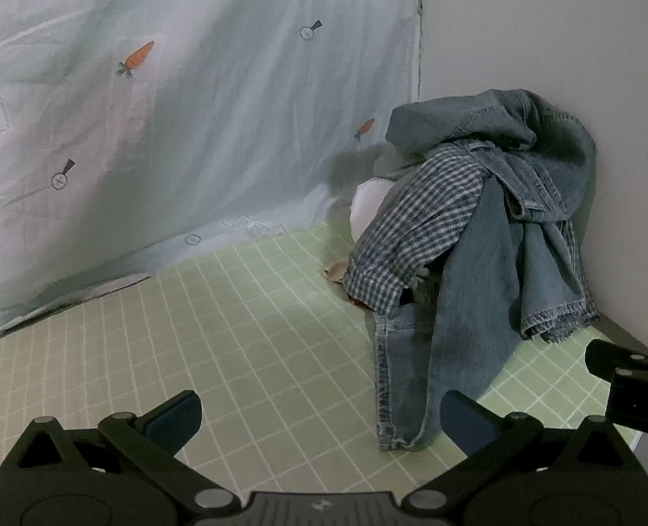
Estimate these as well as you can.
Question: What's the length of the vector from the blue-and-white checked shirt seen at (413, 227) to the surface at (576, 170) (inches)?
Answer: 11.0

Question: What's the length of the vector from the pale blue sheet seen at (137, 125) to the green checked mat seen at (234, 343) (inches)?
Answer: 14.4

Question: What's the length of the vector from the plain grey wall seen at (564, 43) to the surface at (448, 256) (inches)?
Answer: 16.9

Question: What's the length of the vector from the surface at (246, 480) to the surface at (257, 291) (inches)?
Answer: 12.0

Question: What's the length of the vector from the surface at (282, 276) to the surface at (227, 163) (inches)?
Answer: 8.9

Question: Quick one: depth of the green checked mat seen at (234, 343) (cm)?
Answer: 46.6

